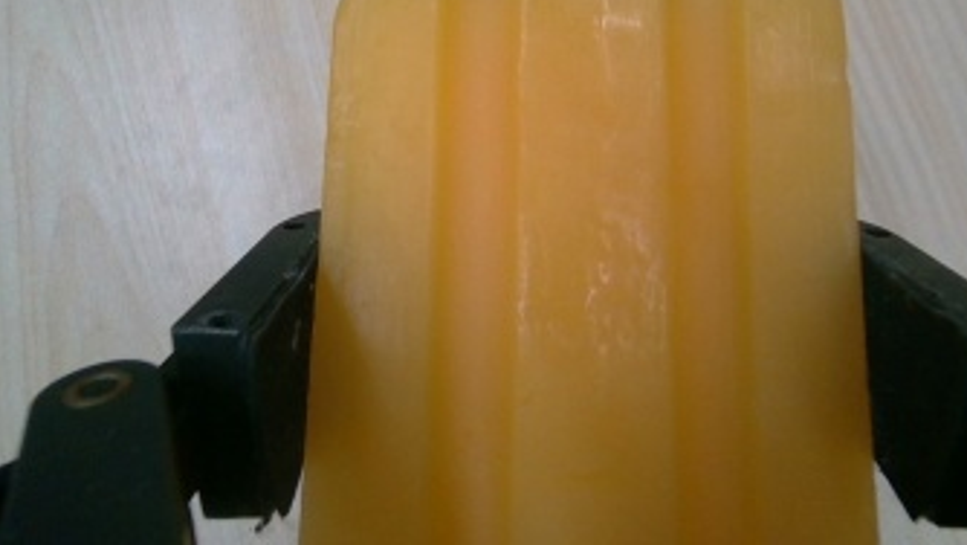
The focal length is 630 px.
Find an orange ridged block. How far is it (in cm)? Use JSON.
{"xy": [592, 372], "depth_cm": 7.3}
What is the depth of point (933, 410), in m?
0.067
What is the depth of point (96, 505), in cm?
4.8
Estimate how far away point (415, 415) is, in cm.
7.4
